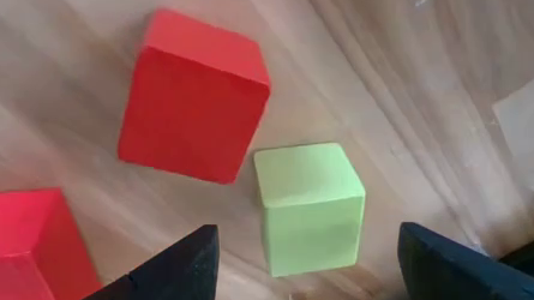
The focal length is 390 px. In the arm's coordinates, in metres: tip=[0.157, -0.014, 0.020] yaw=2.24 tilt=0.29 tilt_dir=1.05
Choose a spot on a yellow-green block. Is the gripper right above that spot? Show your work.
Yellow-green block: pixel (312, 190)
Spot straight below the gripper: (312, 228)
Gap right in the image ~ 0.001 m
Gap up in the image ~ 0.009 m
Image right, in the arm's axes = (cos(yaw), sin(yaw)) = (cos(2.24), sin(2.24)) = (-0.620, 0.784)
Image up, in the arm's axes = (-sin(yaw), cos(yaw)) = (-0.784, -0.620)
Move = gap right * image right + gap up * image up = 0.001 * (-0.620, 0.784) + 0.009 * (-0.784, -0.620) = (-0.008, -0.005) m
Goal = tip + move = (0.157, -0.014) + (-0.008, -0.005) = (0.149, -0.019) m
Distance to move = sqrt((-0.008)**2 + (-0.005)**2) = 0.009 m
Lined up (within 0.02 m)? 0.009 < 0.02, so yes
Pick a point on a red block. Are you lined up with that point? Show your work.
Red block: pixel (201, 89)
Spot straight below the gripper: (312, 228)
Gap right in the image ~ -0.026 m
Gap up in the image ~ 0.044 m
Image right, in the arm's axes = (cos(yaw), sin(yaw)) = (cos(2.24), sin(2.24)) = (-0.620, 0.784)
Image up, in the arm's axes = (-sin(yaw), cos(yaw)) = (-0.784, -0.620)
Move = gap right * image right + gap up * image up = -0.026 * (-0.620, 0.784) + 0.044 * (-0.784, -0.620) = (-0.018, -0.048) m
Goal = tip + move = (0.157, -0.014) + (-0.018, -0.048) = (0.139, -0.062) m
Distance to move = sqrt((-0.018)**2 + (-0.048)**2) = 0.051 m
Lined up (within 0.02 m)? 0.051 >= 0.02, so no
